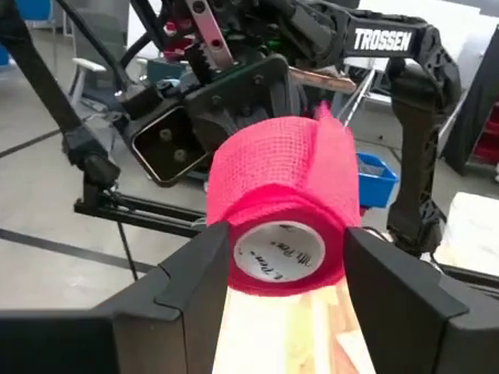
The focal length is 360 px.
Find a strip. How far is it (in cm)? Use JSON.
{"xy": [12, 236], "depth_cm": 184.9}
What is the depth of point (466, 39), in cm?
406.6
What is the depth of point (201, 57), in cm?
19.1
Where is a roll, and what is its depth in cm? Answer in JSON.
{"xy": [284, 180], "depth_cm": 10.5}
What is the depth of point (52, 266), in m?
1.721
